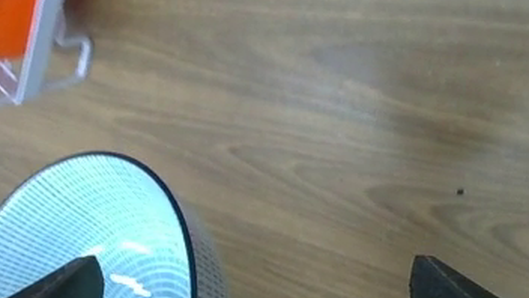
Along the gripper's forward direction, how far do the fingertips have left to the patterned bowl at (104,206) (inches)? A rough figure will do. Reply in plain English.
Depth-wise, along the approach, the patterned bowl at (104,206) lies in front of the fingers by 2 in.
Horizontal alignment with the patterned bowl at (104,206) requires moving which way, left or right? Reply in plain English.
In this image, the patterned bowl at (104,206) sits on the gripper's left.
